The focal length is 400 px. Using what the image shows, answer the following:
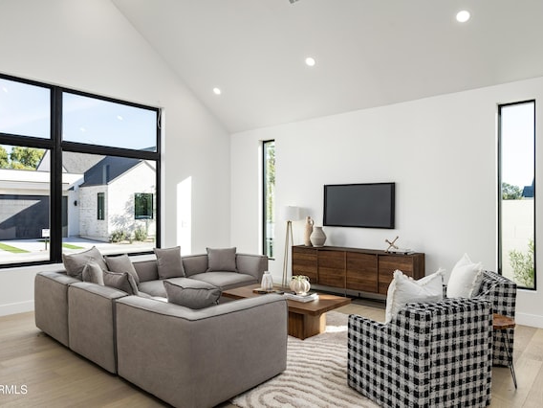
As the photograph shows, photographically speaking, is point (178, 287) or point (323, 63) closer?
point (178, 287)

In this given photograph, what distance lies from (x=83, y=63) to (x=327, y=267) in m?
4.71

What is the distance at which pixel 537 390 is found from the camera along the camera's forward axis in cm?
307

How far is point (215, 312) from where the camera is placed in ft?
8.72

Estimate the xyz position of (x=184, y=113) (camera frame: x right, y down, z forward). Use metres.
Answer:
(-1.59, -1.66, 7.36)

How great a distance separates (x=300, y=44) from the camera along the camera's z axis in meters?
5.53

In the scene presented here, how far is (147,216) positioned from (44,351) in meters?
3.40

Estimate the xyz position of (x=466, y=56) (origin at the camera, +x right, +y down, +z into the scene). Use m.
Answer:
(2.30, -1.74, 4.80)

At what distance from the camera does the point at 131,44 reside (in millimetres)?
6499

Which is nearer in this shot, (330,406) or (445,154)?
(330,406)

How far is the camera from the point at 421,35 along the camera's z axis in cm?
474

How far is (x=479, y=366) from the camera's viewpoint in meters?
2.71

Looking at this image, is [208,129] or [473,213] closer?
[473,213]

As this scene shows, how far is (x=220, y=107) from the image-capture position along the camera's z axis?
758cm

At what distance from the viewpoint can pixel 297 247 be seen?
650 cm

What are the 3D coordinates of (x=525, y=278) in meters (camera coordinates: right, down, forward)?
(3.07, 0.90, 4.92)

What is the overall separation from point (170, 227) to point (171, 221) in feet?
0.34

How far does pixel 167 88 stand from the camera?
23.2ft

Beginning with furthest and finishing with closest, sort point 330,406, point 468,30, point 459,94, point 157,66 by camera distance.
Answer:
point 157,66, point 459,94, point 468,30, point 330,406

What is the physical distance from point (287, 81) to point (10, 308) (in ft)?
16.4

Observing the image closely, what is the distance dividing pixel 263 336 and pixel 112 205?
4.46m

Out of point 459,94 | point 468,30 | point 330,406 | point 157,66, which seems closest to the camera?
point 330,406

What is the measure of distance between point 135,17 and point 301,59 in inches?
110
